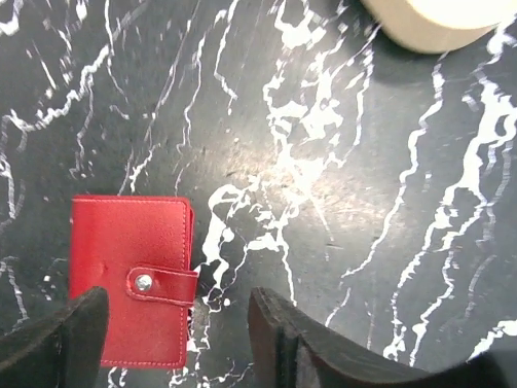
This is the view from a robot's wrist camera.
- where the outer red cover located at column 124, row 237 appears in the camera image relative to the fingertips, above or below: above
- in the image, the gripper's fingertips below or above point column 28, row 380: above
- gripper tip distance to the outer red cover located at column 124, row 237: 10.3 centimeters
